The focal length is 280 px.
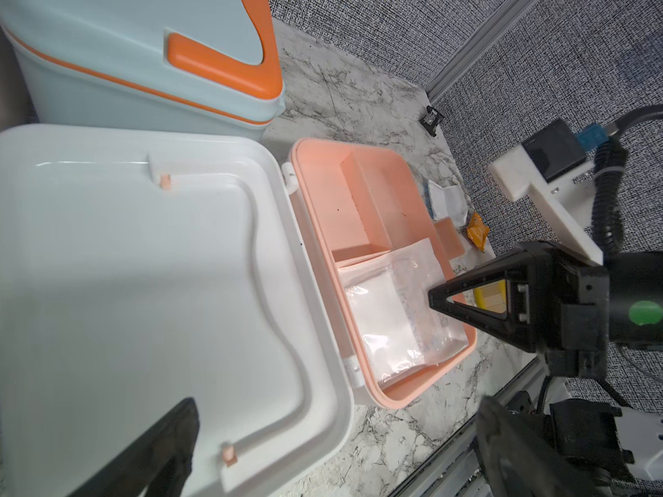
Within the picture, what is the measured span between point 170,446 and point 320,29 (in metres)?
0.70

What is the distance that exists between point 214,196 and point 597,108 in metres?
0.78

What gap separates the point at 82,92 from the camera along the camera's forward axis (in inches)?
6.69

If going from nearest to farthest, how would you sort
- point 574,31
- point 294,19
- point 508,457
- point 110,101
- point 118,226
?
point 508,457 < point 118,226 < point 110,101 < point 294,19 < point 574,31

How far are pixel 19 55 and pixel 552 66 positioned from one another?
86.9cm

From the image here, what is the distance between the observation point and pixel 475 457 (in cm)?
38.9

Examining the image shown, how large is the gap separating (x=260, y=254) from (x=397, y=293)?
0.12 m

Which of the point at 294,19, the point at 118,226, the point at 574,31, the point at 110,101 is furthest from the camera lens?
the point at 574,31

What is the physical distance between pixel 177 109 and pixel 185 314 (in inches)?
5.17

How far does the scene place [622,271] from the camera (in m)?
0.17

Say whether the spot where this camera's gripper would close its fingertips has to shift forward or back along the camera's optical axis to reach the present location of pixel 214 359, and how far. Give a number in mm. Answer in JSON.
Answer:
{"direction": "forward", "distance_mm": 66}

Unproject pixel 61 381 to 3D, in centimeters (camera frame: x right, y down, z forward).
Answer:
(-12.4, 5.7, 12.6)

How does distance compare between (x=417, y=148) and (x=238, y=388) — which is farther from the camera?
(x=417, y=148)

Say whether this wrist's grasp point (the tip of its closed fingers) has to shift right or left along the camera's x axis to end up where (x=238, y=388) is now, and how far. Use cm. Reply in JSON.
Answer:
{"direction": "left", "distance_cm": 5.5}

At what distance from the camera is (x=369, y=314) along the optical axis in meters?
0.23

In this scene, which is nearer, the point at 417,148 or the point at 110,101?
the point at 110,101

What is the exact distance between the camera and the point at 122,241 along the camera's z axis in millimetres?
156

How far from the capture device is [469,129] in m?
0.78

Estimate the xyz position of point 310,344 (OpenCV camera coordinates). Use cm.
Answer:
(-1.4, 6.1, 18.7)

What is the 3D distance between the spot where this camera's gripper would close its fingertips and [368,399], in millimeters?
108

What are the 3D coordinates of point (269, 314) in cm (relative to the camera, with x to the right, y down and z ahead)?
(-4.1, 4.1, 18.3)

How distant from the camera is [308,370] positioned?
0.18 m

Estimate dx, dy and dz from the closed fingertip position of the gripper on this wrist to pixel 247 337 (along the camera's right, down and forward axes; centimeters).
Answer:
(-5.3, 0.0, 7.9)

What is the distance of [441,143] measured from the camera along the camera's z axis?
0.72 m

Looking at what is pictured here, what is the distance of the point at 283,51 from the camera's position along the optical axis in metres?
0.48
